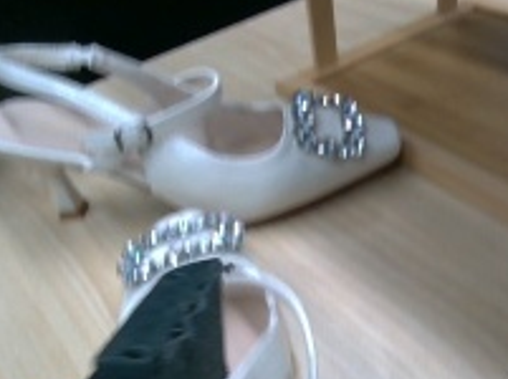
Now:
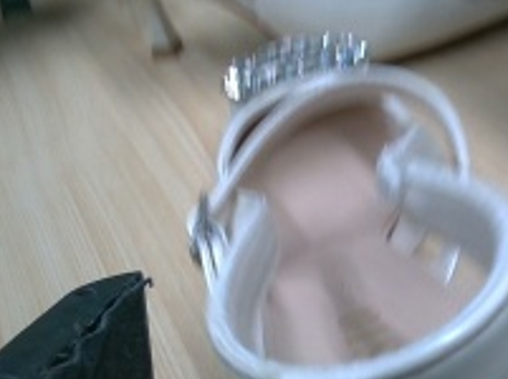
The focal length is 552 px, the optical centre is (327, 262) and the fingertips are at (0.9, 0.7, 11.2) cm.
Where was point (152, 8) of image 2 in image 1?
[57, 179]
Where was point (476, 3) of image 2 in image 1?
[339, 168]
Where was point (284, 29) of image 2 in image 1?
[176, 199]
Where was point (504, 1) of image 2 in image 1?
[363, 163]
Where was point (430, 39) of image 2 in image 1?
[304, 198]
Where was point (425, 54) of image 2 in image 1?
[302, 209]
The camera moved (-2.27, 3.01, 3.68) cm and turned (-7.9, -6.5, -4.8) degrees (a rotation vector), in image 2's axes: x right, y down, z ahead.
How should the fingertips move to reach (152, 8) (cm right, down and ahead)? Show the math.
In image 1: (57, 179)
Lens distortion: small
Without the rotation = (57, 179) rotated by (7.9, 6.5, 4.8) degrees = (134, 85)
Shift in y = 85 − 8 = 77 px
Pixels from centre = 85 − 262 = -177 px
Depth = (focal length × move down − pixels from centre × move ahead) ÷ shift = (552 × 3.01 − (-177) × 3.68) ÷ 77 = (1661.52 − (-651.36)) ÷ 77 = 2312.88 ÷ 77 = 30.0 cm
Right of the camera = (x − centre x) × depth ÷ focal length = (152 − 327) × 30.0 ÷ 552 = -9.5 cm
Down from the camera = (y − centre y) × depth ÷ focal length = (8 − 262) × 30.0 ÷ 552 = -13.8 cm
Offset = (right, down, depth) − fingertips = (-9.5, -13.8, 30.0) − (0.9, 0.7, 11.2) = (-10.4, -14.5, 18.8) cm
Between the fingers? no
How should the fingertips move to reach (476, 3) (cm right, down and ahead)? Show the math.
In image 1: (339, 168)
Lens distortion: small
Without the rotation = (339, 168) rotated by (7.9, 6.5, 4.8) degrees = (415, 90)
Shift in y = 90 − 3 = 87 px
Pixels from centre = 90 − 262 = -172 px
Depth = (focal length × move down − pixels from centre × move ahead) ÷ shift = (552 × 3.01 − (-172) × 3.68) ÷ 87 = (1661.52 − (-632.96)) ÷ 87 = 2294.48 ÷ 87 = 26.4 cm
Right of the camera = (x − centre x) × depth ÷ focal length = (476 − 327) × 26.4 ÷ 552 = 7.1 cm
Down from the camera = (y − centre y) × depth ÷ focal length = (3 − 262) × 26.4 ÷ 552 = -12.4 cm
Offset = (right, down, depth) − fingertips = (7.1, -12.4, 26.4) − (0.9, 0.7, 11.2) = (6.2, -13.1, 15.2) cm
Between the fingers? no
